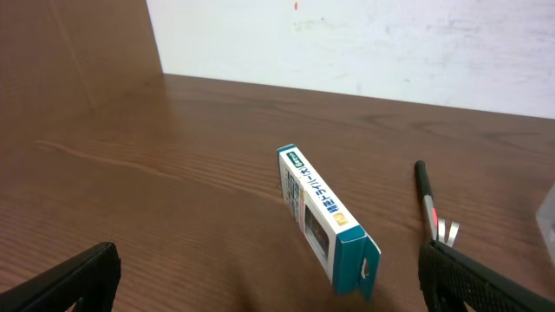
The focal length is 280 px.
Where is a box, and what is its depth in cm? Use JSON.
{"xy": [345, 248], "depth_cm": 20.7}
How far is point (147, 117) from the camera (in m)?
0.529
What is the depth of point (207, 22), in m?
0.615
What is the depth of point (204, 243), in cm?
29.7
